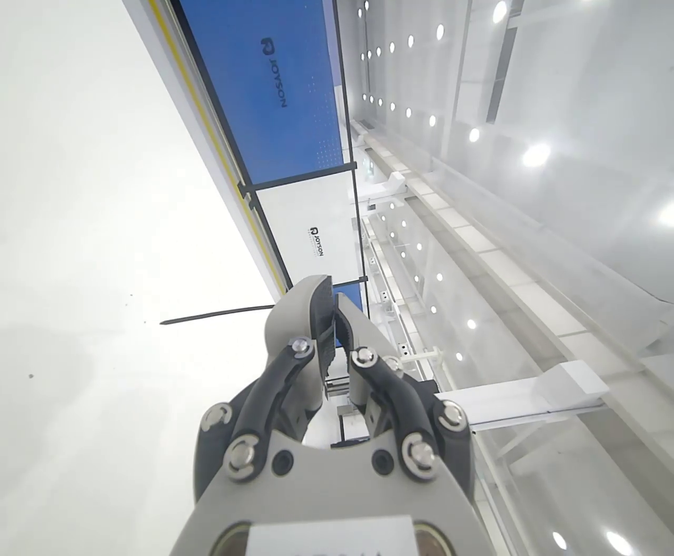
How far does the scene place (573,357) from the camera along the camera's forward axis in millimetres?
2495

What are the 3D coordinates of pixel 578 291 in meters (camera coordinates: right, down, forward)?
(2.955, -0.021, 2.783)

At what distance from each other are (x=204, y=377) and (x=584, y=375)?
131.78 inches

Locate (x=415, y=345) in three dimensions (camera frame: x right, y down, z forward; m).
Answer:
(1.928, 1.203, 5.451)

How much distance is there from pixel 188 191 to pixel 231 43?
6.865 feet

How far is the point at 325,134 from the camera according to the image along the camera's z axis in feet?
6.439

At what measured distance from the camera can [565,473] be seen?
270.8 centimetres

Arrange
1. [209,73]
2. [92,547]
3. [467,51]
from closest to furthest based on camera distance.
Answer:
[92,547]
[209,73]
[467,51]

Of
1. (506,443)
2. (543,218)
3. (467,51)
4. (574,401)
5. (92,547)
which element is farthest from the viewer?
(467,51)

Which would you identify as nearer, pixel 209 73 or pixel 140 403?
pixel 140 403

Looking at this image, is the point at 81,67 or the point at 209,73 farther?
the point at 209,73

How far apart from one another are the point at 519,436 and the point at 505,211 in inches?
133.20

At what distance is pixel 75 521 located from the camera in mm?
139

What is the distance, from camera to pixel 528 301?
3.042 meters

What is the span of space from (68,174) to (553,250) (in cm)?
427.5

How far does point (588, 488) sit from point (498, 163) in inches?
180.03

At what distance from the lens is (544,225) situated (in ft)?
10.428

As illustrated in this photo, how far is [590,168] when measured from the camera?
8.582ft

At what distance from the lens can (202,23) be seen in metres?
1.531

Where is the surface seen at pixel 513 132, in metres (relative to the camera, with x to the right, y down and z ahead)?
(2.849, -2.524, 3.663)

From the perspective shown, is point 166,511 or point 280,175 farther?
point 280,175

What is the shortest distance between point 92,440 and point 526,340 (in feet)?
13.866

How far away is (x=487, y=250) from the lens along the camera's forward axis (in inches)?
150.91
